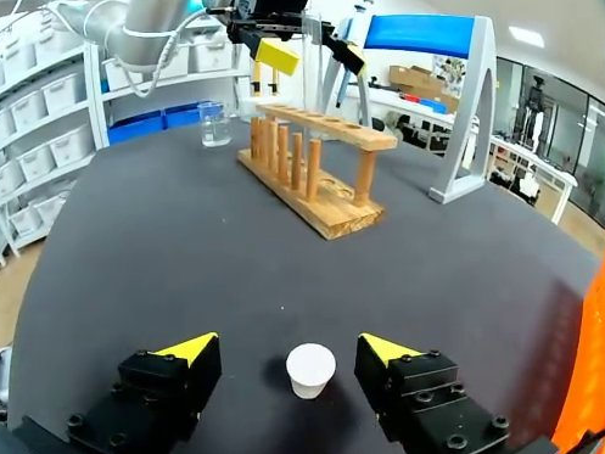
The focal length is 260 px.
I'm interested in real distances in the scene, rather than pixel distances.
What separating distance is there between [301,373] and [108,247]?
220 millimetres

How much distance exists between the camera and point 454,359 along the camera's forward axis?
0.122 meters

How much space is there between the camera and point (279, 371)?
4.75 inches

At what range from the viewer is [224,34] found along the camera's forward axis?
1279 millimetres

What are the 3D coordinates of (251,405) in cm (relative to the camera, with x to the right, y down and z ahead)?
(-2.5, 8.8, 10.3)

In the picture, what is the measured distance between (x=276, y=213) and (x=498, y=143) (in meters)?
1.710

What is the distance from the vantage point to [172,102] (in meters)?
1.916

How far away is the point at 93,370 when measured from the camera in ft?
0.327

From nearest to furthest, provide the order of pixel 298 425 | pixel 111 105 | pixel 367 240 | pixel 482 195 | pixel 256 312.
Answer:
1. pixel 298 425
2. pixel 256 312
3. pixel 367 240
4. pixel 482 195
5. pixel 111 105

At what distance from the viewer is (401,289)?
0.569 ft

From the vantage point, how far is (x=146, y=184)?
31.8 centimetres

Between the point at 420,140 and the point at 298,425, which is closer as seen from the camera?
the point at 298,425

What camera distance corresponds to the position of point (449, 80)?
3.607 m

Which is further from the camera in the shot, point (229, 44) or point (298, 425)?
point (229, 44)

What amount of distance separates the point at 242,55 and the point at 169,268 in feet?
7.565

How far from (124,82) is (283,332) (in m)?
1.875

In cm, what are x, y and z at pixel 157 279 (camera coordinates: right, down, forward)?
(-11.1, 3.9, 17.2)
